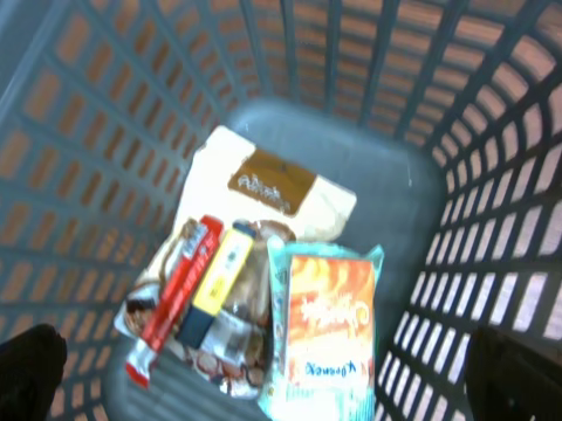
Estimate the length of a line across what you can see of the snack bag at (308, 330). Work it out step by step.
Real span ≈ 6.5 cm
Edges: (272, 328), (374, 334)
Span in the image = √((374 - 272)² + (334 - 328)²) = 102 px
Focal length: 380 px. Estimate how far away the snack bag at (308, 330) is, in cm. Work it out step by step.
Depth = focal length × real span / span in the image = 380 × 6.5 / 102 = 24.2 cm
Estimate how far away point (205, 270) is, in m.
0.333
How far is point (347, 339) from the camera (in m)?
0.228
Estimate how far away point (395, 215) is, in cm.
34.8
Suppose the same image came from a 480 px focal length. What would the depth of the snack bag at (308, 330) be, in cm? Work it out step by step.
Depth = focal length × real span / span in the image = 480 × 6.5 / 102 = 30.6 cm
